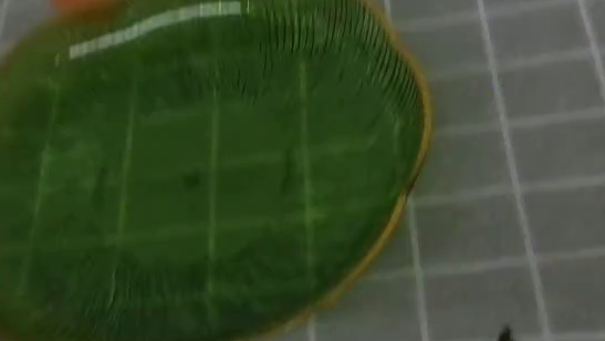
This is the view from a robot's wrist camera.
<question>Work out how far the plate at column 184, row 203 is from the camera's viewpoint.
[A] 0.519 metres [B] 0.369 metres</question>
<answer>A</answer>
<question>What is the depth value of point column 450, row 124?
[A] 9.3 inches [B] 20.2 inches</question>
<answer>B</answer>
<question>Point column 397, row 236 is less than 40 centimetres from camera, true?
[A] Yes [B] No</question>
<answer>B</answer>
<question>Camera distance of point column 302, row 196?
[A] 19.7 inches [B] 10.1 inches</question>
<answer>A</answer>
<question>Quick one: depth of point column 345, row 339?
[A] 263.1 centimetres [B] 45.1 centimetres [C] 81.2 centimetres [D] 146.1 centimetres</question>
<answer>B</answer>
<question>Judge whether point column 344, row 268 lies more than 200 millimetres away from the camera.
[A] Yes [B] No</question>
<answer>A</answer>
